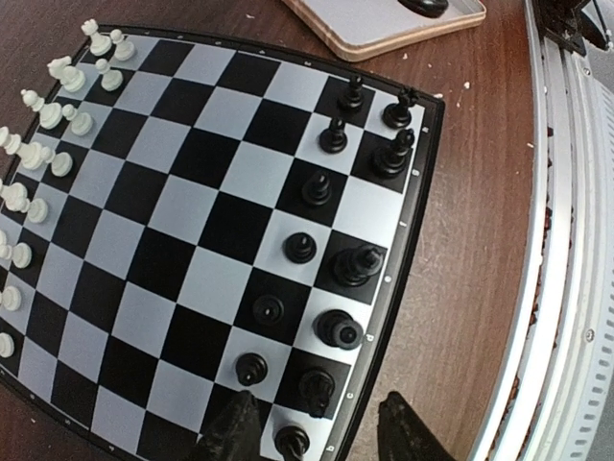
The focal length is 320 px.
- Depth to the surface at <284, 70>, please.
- about 0.184 m
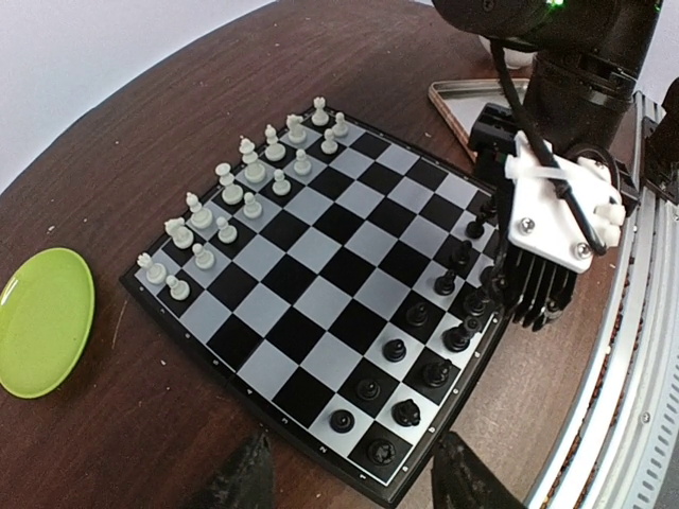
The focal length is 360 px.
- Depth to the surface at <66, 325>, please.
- about 0.256 m
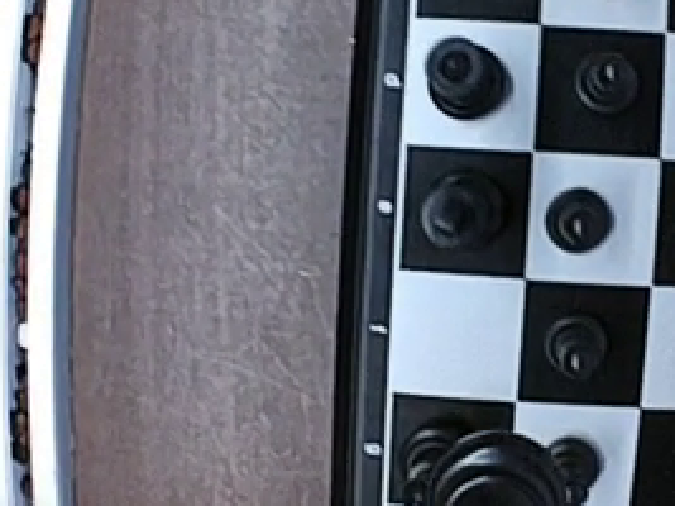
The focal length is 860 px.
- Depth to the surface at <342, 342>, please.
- about 0.221 m
